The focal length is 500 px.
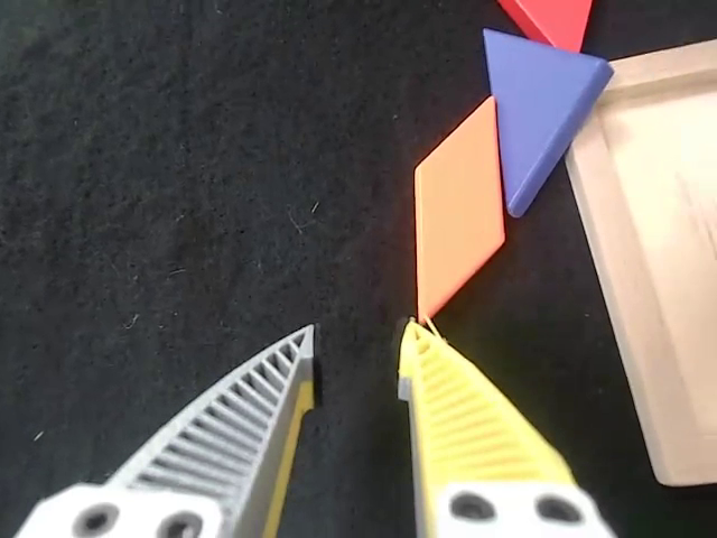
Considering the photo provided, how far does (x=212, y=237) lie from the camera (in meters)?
0.164

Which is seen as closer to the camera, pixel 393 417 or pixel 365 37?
pixel 393 417

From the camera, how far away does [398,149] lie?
0.163 metres

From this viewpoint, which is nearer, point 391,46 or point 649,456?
point 649,456

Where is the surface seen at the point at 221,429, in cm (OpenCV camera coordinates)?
(-2.6, 3.1, 9.7)

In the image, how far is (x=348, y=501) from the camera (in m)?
0.137

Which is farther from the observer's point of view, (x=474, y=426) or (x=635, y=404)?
(x=635, y=404)

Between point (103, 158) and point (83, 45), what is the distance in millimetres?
51

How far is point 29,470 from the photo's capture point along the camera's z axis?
0.152 m

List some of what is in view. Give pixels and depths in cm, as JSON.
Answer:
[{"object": "blue triangle", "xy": [538, 101], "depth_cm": 14.4}, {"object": "red triangle", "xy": [550, 17], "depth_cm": 16.0}]

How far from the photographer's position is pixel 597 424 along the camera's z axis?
134 millimetres

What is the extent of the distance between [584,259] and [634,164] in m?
0.033

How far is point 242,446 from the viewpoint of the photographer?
94mm

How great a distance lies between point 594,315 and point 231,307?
106mm

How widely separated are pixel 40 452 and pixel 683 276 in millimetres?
195

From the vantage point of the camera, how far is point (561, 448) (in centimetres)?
13.4

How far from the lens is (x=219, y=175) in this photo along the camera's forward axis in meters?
0.170

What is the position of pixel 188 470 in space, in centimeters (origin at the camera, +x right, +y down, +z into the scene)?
(-2.9, 3.5, 8.8)
